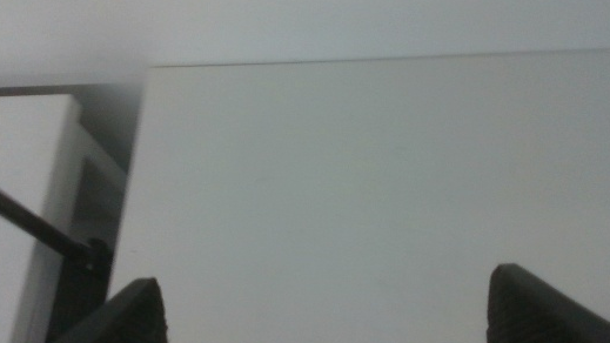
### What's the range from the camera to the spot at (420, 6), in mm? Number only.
533

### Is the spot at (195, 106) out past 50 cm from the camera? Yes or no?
Yes.

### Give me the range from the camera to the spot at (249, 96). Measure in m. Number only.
0.616

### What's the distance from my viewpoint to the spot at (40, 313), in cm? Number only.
53.0

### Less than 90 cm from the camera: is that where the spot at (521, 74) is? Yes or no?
Yes.

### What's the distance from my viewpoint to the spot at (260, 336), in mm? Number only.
480

